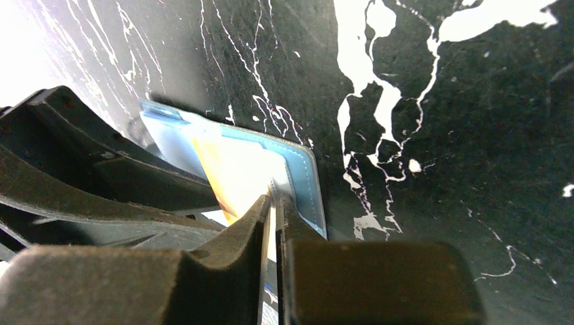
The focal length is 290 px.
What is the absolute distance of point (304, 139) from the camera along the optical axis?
11.8 cm

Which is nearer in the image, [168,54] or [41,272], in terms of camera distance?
[41,272]

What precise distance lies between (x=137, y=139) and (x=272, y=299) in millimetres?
216

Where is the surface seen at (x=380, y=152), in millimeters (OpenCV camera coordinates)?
(30, -4, 95)

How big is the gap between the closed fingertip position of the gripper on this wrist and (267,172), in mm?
15

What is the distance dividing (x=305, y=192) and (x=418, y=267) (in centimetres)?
10.4

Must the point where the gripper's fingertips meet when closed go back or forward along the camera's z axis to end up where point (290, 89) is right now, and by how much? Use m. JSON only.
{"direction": "back", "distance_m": 0.042}

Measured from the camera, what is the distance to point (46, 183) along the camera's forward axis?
135 millimetres

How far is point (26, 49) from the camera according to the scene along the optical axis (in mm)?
468

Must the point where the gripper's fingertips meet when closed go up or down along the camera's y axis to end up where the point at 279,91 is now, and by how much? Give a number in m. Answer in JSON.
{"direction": "up", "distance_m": 0.046}

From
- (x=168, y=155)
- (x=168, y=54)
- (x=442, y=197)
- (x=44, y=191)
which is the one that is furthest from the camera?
(x=168, y=155)

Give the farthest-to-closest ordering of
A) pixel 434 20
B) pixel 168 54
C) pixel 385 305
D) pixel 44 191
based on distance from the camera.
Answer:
pixel 168 54 > pixel 44 191 > pixel 434 20 > pixel 385 305

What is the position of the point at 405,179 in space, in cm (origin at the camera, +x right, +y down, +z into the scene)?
(3.8, 0.5, 9.5)

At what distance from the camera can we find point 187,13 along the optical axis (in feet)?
0.404

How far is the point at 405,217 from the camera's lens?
0.105 metres

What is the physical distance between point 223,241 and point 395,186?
0.193ft

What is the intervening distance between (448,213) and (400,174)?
1.9 cm

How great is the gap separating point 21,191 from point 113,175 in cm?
5.8

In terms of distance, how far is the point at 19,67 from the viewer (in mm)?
484

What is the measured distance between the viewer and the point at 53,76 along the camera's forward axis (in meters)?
0.443

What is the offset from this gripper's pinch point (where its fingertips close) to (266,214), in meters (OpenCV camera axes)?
(-0.001, 0.003, -0.022)

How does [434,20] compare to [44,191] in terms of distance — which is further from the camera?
[44,191]

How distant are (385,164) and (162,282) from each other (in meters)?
0.080

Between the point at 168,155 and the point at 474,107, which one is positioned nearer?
the point at 474,107

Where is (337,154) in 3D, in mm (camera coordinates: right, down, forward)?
(19, -4, 110)

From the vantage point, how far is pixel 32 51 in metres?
0.442

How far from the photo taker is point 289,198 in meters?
0.134
